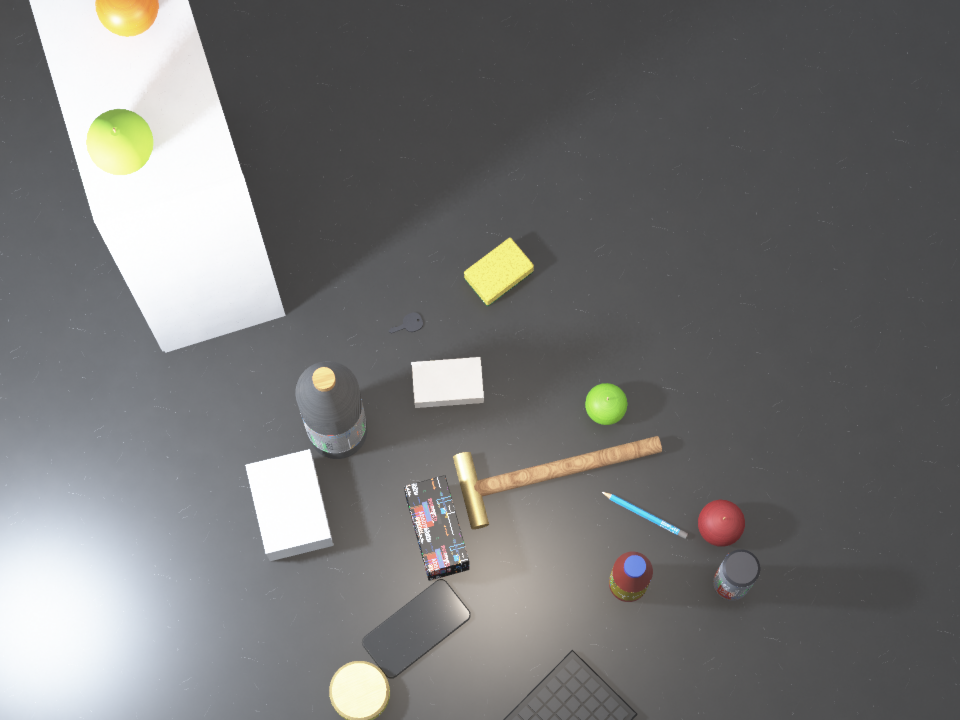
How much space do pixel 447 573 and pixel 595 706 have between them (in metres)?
0.284

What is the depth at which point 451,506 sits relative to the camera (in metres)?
3.224

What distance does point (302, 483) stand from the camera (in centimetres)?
324.4

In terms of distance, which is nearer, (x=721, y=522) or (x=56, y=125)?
(x=721, y=522)

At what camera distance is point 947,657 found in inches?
127.90

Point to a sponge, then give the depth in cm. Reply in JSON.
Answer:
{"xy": [498, 272], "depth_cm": 336.0}

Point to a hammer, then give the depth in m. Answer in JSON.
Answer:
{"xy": [539, 473], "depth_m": 3.290}

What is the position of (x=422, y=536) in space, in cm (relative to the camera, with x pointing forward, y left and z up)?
(321.3, 8.2, -25.1)

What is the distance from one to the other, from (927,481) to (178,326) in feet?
3.656

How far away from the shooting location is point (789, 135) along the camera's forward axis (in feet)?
11.320

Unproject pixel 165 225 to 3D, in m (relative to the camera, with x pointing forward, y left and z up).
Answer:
(2.848, 0.396, 0.169)

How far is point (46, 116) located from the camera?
3457mm

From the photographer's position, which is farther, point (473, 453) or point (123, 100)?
point (473, 453)

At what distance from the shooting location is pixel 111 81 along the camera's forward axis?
2811mm

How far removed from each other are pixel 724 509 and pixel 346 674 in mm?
588

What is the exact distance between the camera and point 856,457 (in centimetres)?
332.3

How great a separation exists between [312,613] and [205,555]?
178mm

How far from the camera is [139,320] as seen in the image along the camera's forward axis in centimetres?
337.5
